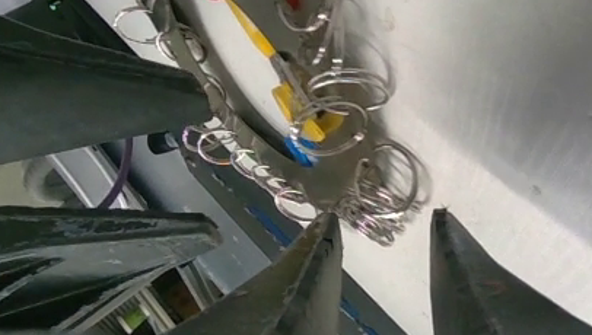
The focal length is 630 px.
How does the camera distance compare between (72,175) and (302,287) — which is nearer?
(302,287)

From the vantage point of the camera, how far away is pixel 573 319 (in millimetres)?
81

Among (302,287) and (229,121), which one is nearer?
(302,287)

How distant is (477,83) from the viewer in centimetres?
14.1

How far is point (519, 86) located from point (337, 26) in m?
0.064

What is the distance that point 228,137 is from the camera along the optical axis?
11.91 inches

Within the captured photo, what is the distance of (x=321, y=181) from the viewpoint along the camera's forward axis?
0.238m

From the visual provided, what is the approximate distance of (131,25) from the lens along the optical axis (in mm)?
372

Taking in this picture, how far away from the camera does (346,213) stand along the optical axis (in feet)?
0.789

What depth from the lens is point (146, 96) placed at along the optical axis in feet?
0.564

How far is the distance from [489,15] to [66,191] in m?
0.909

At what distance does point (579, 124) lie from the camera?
121mm

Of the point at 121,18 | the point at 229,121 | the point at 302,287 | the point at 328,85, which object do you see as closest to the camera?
the point at 302,287

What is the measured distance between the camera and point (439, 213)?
13.9cm

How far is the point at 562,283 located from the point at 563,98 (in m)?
0.064

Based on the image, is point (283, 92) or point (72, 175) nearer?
point (283, 92)

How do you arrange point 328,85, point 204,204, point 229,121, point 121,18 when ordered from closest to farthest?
point 328,85
point 229,121
point 121,18
point 204,204

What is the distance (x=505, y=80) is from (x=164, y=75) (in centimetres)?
8.8

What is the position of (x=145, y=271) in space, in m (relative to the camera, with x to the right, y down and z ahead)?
(-0.036, 0.026, 0.163)

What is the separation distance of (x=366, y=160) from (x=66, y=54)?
9.5 centimetres

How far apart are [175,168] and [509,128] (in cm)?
43.4

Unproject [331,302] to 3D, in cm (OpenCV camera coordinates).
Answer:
(0.7, 2.6, 12.2)

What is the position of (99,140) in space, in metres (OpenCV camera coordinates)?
(-0.055, -0.008, 0.188)
